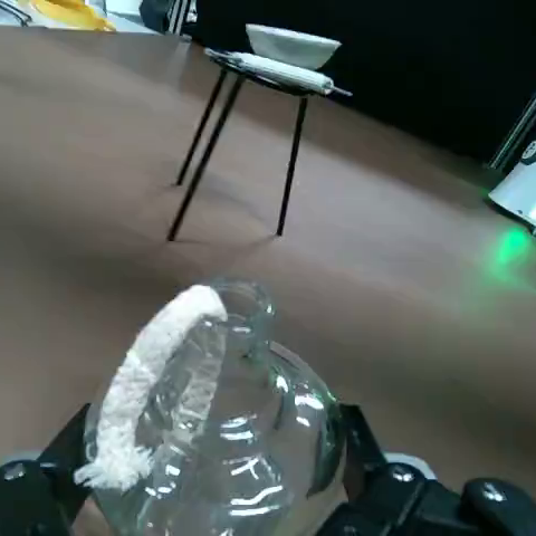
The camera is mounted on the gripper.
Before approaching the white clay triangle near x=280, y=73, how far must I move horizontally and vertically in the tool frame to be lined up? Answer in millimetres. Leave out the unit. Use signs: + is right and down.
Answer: [28, -165]
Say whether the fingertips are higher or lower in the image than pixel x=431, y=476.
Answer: higher
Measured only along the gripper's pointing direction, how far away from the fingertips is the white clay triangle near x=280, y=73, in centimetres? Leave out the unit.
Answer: 15.0
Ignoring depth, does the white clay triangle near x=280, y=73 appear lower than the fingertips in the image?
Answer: no
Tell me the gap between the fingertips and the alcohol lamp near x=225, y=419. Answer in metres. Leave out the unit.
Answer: 0.036
